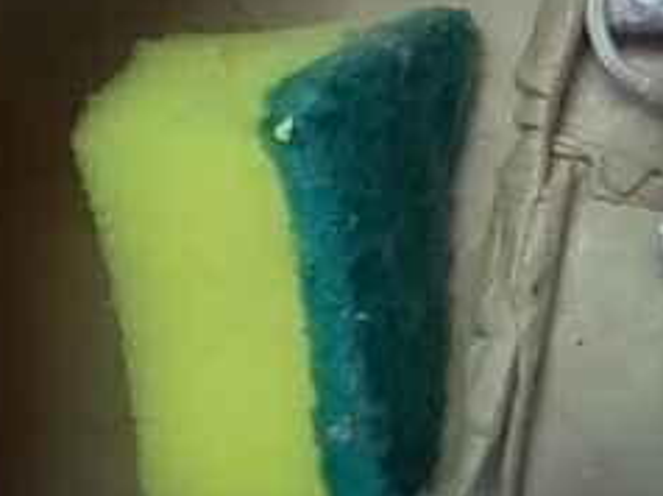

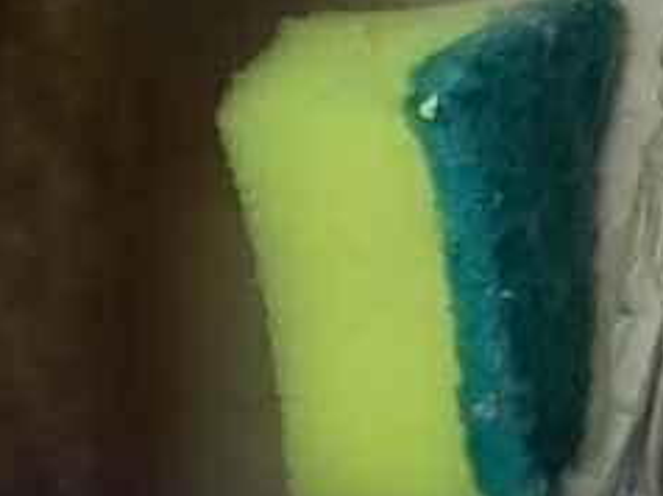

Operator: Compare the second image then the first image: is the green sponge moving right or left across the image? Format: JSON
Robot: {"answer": "left"}
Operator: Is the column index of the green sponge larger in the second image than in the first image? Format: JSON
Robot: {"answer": "yes"}
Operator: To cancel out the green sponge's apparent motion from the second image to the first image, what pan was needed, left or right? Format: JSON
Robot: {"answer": "left"}
